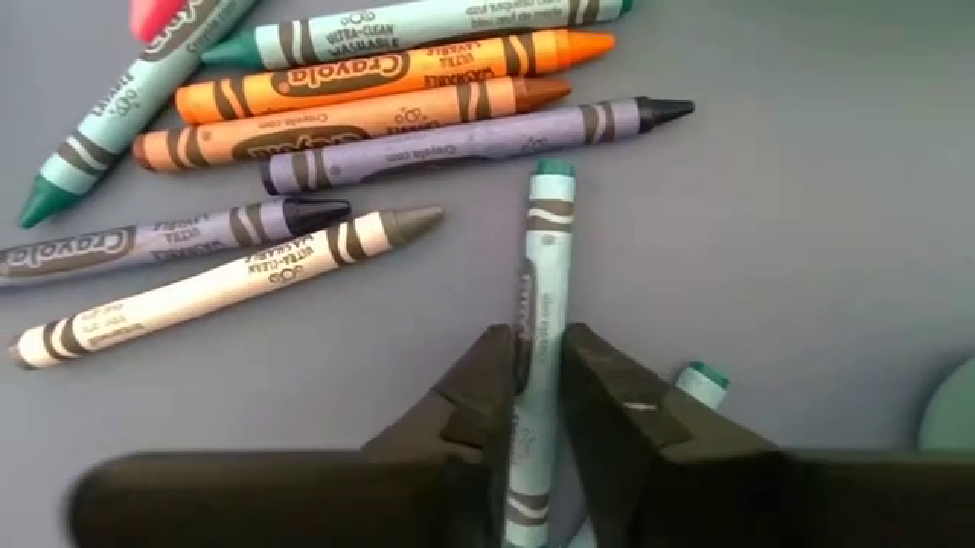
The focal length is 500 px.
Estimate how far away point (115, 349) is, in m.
0.108
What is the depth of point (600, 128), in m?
0.104
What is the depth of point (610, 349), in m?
0.091
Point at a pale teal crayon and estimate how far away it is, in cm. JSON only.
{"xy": [119, 116], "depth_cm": 10.0}
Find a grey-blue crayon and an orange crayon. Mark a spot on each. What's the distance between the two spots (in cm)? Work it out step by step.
Grey-blue crayon: pixel (110, 250), depth ≈ 10.0 cm
Orange crayon: pixel (537, 54), depth ≈ 10.3 cm
Offset in the image plane ≈ 9.6 cm
Depth offset = 10.3 − 10.0 = 0.3 cm
Total distance = √(offset in the image plane² + depth offset²) = √(9.6² + 0.3²) = 9.6 cm
